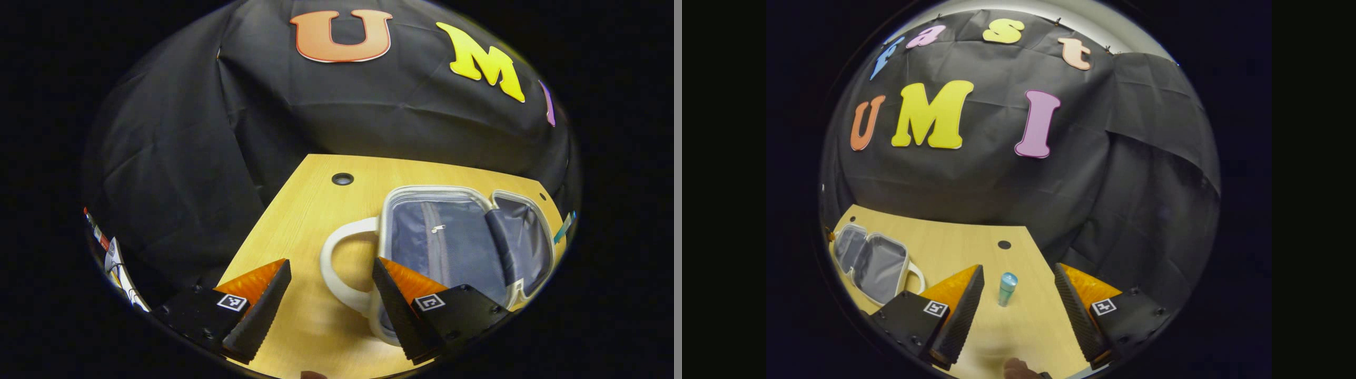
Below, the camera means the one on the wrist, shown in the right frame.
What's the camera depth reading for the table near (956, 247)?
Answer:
65.1 cm
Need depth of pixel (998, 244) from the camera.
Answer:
75.0 cm
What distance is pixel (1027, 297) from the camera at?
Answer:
50.3 cm
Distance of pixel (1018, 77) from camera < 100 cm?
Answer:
yep
